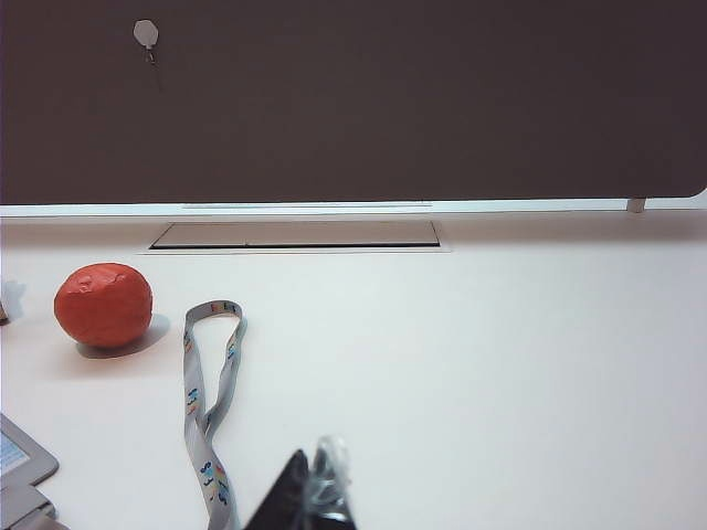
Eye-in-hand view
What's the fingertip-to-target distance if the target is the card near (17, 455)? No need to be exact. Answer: 31 centimetres
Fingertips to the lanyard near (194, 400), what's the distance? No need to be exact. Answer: 29 centimetres
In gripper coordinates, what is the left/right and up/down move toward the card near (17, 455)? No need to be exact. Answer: 21 centimetres left, 19 centimetres down
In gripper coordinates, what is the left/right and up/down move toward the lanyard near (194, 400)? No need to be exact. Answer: 11 centimetres left, 19 centimetres down
